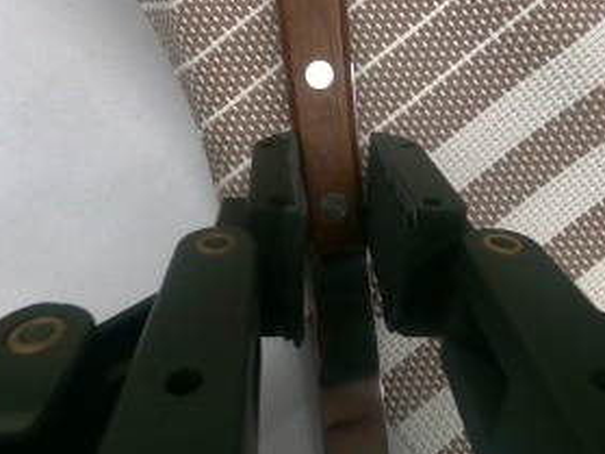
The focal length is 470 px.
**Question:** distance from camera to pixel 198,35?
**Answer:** 0.103 m.

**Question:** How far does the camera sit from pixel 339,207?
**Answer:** 0.096 m.

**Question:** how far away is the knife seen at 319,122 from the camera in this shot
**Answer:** 0.094 m.

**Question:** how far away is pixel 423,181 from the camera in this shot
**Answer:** 0.081 m.

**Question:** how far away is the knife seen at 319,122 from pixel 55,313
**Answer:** 0.058 m.

